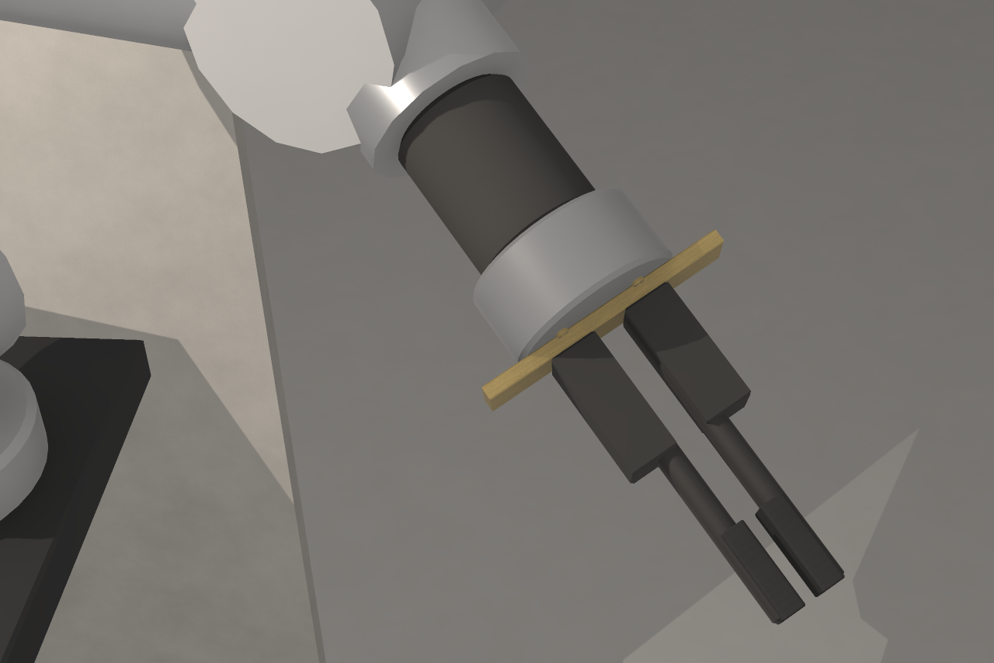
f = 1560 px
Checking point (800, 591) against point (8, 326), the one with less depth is point (8, 326).
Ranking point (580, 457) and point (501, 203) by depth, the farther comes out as point (580, 457).
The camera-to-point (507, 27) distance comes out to 2.97m.
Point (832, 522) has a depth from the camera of 1.92m.
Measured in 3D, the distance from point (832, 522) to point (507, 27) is 1.38m.
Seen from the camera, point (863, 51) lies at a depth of 2.85m.
